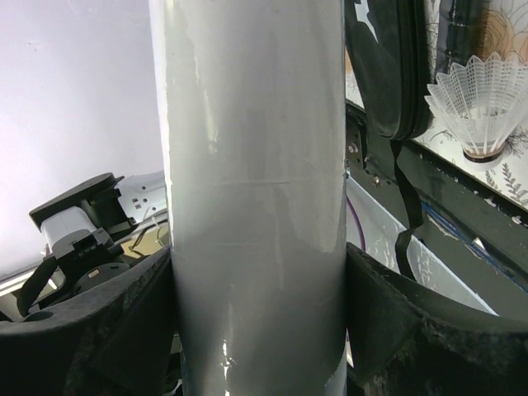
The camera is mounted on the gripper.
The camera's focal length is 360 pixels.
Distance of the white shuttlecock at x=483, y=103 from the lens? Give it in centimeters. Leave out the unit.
25.3
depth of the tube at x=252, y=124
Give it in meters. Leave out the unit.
0.090
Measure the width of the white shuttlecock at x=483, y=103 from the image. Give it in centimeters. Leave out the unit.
5.8
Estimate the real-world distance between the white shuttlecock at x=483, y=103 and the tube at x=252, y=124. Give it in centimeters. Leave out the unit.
23.4
